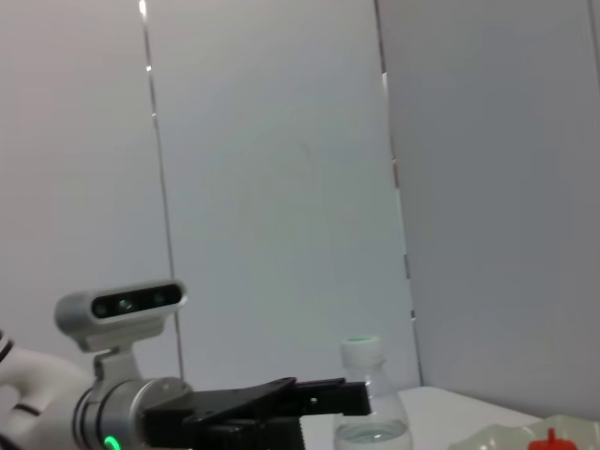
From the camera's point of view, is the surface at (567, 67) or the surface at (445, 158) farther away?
It would be the surface at (445, 158).
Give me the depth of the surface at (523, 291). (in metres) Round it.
0.79 meters.
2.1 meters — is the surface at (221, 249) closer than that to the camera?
Yes
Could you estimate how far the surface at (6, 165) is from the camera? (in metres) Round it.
Roughly 0.81 meters.
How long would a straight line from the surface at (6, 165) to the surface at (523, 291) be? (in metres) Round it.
Estimated: 0.72 meters.
